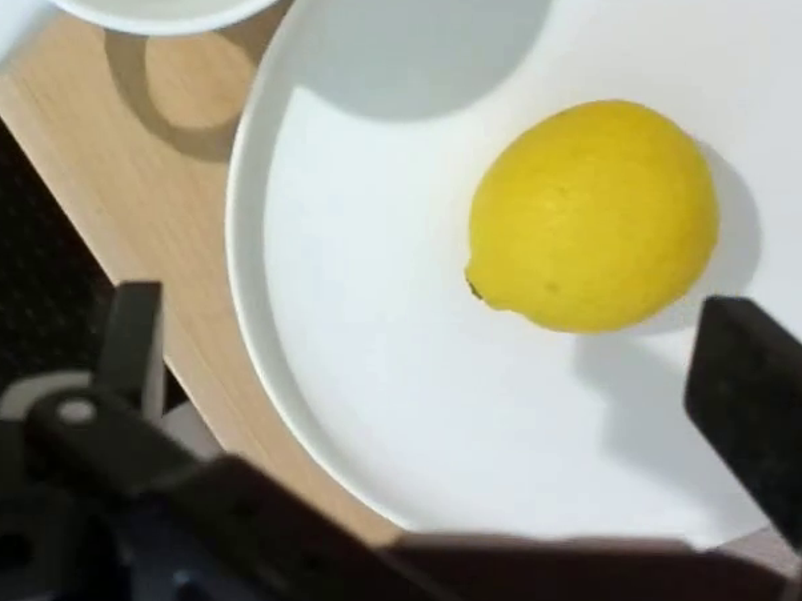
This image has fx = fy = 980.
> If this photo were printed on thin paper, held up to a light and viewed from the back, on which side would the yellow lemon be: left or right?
left
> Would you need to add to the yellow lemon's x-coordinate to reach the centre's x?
no
